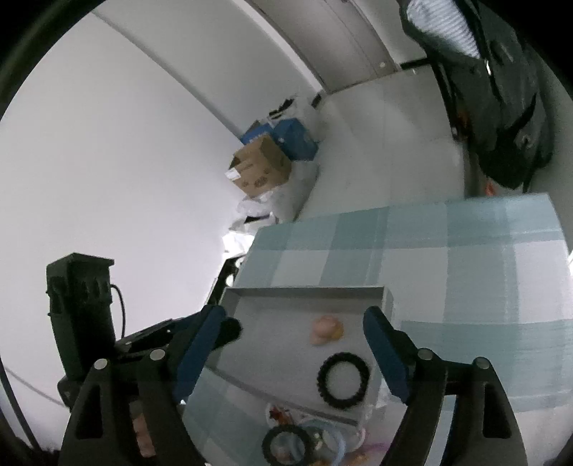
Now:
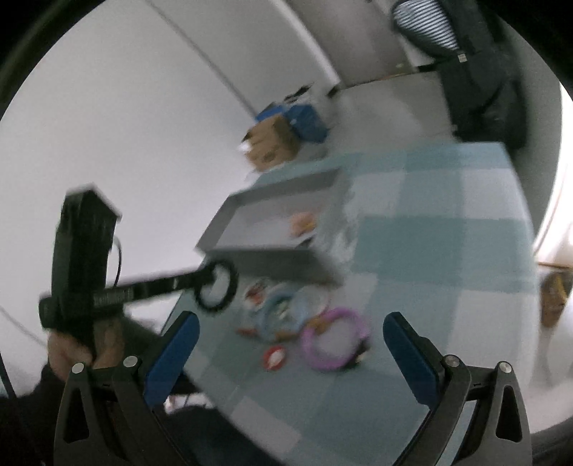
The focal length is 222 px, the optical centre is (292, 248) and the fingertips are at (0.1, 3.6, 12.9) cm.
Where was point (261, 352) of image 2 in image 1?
out of view
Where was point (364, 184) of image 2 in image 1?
[398, 266]
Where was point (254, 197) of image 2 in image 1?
[259, 293]
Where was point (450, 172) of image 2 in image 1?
[500, 248]
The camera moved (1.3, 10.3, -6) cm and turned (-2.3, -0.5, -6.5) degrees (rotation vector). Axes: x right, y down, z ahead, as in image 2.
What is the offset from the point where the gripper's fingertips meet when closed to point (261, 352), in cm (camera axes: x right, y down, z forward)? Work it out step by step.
In image 1: out of view, so can't triangulate
Depth by eye ≈ 19.5 cm
Right of the camera ≈ -3.0 cm
Down from the camera ≈ 9.9 cm
From the fingertips = (right, down, depth) - fingertips = (-3.0, 9.9, 19.5) - (0.1, 3.6, 12.9) = (-3.1, 6.3, 6.6) cm
Would the fingertips close on that exact spot? no
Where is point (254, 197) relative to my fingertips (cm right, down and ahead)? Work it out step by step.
In image 1: (259, 293)
Lens distortion: small
Corrected for the turn = (259, 293) rotated by (2.3, 0.5, 6.5) degrees = (257, 280)
Parallax in y = 280 - 197 = 83 px
Pixels from centre = 280 - 248 = 32 px
Depth = (focal length * move down - pixels from centre * move ahead) / parallax = (222 * 10.3 - 32 * (-6)) / 83 = (2286.6 - (-192)) / 83 = 2478.6 / 83 = 29.9 cm
Right of the camera ≈ -5.3 cm
Down from the camera ≈ -7.1 cm
From the fingertips = (right, down, depth) - fingertips = (-5.3, -7.1, 29.9) - (0.1, 3.6, 12.9) = (-5.4, -10.7, 17.0) cm
Would the fingertips close on that exact spot? no
